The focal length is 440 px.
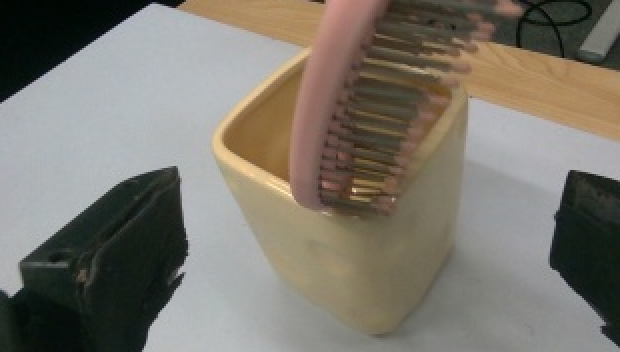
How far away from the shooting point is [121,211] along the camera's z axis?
73 mm

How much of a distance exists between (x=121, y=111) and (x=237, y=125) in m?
0.25

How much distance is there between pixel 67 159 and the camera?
36.0cm

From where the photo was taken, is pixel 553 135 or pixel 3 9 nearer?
pixel 553 135

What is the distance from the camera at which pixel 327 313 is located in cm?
23.2

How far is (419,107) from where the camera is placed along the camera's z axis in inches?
3.60

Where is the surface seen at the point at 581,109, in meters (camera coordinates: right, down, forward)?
(0.200, -0.050, 0.312)

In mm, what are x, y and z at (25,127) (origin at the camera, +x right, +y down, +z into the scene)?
(-260, -45, 402)

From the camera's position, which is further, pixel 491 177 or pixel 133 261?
pixel 491 177

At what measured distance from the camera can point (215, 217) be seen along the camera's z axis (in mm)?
290

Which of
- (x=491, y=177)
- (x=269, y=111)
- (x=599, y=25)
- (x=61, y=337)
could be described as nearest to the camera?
(x=61, y=337)

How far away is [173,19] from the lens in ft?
1.58

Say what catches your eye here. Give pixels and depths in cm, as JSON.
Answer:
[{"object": "cup", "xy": [351, 237], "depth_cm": 14.3}]

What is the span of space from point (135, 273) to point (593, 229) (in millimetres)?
81

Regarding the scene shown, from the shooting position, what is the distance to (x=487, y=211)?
252 mm

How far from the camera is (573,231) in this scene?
0.272 feet

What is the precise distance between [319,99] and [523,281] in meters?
0.19

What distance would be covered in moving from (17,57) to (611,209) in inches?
44.67
